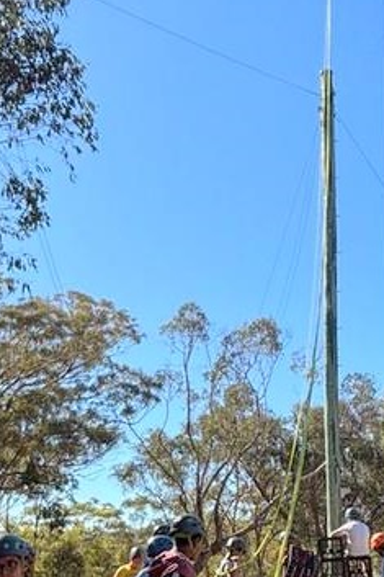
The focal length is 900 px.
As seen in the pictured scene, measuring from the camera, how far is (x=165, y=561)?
194 inches

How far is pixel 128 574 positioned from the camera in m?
8.81

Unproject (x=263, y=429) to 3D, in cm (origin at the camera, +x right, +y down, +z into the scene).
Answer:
(205, 403, 2537)

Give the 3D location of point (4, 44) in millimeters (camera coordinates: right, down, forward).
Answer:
(-1713, -2221, 8888)

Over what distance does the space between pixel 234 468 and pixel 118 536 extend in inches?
296

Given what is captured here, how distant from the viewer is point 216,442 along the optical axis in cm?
2518

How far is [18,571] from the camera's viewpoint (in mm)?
3894

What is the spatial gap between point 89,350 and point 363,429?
10290 millimetres

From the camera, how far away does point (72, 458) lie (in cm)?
2361

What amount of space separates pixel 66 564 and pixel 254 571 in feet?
22.5

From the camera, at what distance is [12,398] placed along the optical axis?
22.9m

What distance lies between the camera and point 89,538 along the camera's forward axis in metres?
31.8

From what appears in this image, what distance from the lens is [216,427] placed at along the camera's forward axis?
82.4ft

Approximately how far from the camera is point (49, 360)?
2340 centimetres

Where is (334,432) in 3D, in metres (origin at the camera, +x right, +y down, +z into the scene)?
(2.07, 2.10, 12.83)
